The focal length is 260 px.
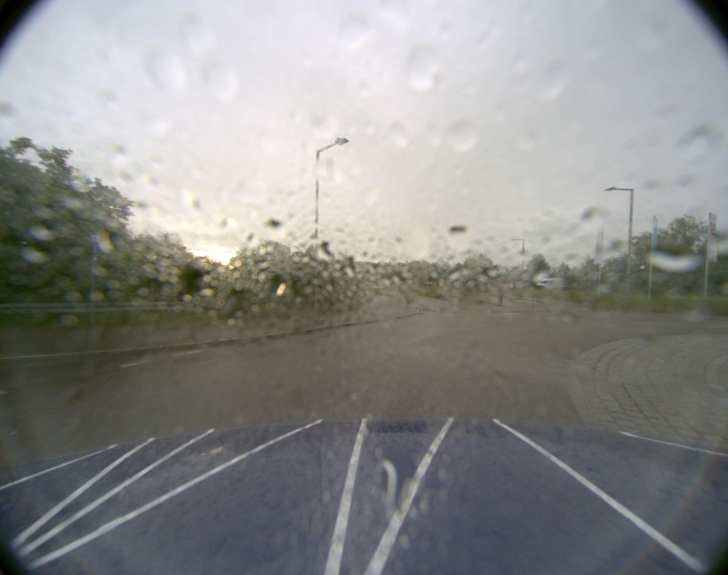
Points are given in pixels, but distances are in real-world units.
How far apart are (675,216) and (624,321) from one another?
46.2 meters

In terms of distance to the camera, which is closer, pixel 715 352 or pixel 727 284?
pixel 715 352

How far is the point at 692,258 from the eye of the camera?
105 ft

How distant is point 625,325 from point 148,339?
56.9 ft

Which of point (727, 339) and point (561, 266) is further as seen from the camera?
point (561, 266)

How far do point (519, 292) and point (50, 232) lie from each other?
44674mm

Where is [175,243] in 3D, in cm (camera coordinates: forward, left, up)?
(1764, 1312, 320)

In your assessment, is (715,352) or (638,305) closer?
(715,352)

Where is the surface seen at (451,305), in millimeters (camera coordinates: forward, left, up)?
(22433, -7514, -1348)

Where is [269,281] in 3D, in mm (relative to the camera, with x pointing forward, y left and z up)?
(20256, 7606, 671)

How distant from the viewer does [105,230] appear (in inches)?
459

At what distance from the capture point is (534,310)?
54.5 ft

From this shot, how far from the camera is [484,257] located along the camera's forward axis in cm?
7897

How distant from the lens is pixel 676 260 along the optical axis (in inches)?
1355

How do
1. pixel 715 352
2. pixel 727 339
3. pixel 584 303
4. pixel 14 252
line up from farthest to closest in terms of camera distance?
1. pixel 584 303
2. pixel 14 252
3. pixel 727 339
4. pixel 715 352

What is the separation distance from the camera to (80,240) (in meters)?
8.66

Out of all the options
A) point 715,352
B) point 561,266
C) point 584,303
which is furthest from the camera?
point 561,266

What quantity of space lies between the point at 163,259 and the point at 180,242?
61.3 inches

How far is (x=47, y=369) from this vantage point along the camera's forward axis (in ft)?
17.4

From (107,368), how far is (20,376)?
126cm

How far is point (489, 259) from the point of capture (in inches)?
3082

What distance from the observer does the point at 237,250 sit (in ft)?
80.3

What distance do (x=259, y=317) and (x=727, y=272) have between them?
49.1 m
